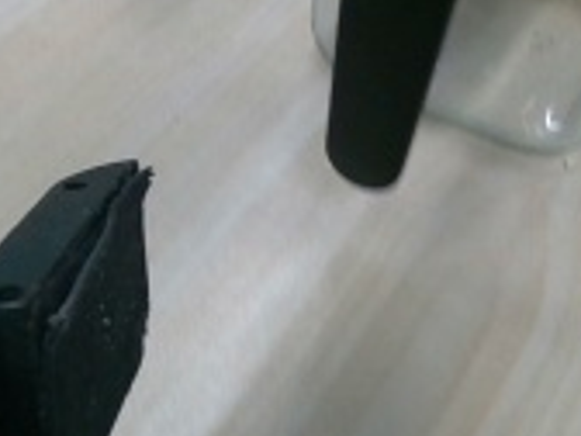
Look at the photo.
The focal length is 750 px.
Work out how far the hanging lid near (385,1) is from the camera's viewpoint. 4 inches
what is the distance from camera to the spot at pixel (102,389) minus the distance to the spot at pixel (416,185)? -3 inches
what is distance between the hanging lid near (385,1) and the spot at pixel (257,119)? 3 inches
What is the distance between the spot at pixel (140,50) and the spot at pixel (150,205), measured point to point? 2 inches
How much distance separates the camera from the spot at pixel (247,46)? 7 inches
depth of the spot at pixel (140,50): 7 inches
